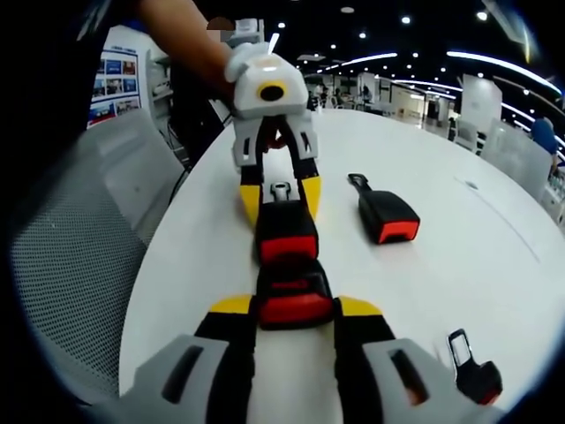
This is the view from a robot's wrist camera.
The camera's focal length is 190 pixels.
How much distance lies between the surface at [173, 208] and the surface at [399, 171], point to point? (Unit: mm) 403mm
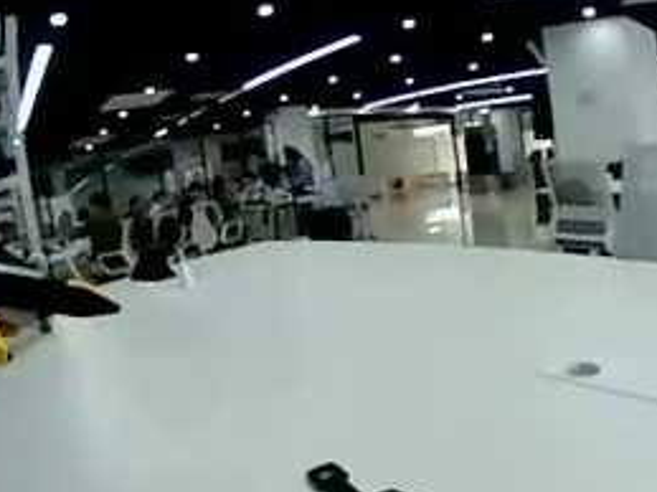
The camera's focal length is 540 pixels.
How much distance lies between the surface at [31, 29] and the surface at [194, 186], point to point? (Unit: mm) 2821mm
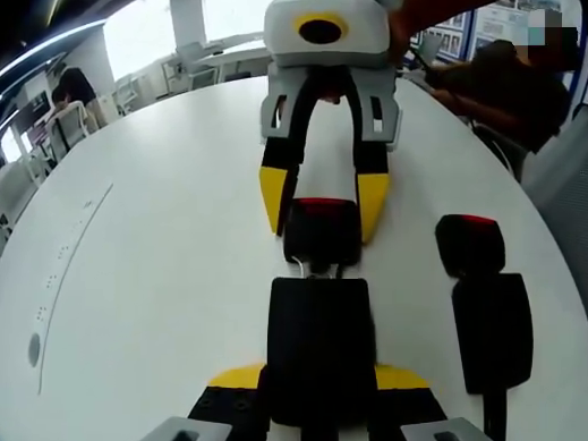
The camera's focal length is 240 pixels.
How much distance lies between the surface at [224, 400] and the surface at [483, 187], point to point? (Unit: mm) 296mm
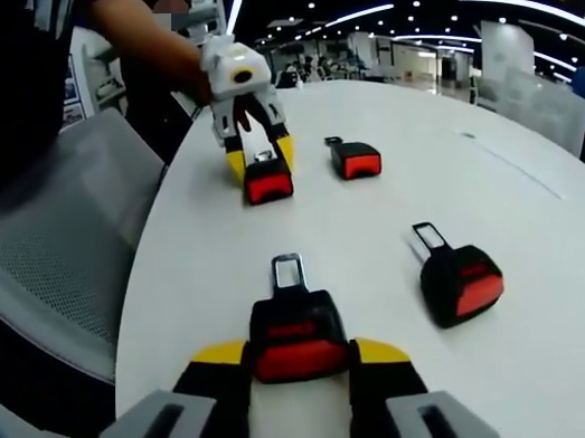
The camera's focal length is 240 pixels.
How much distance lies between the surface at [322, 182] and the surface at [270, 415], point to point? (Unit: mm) 239mm
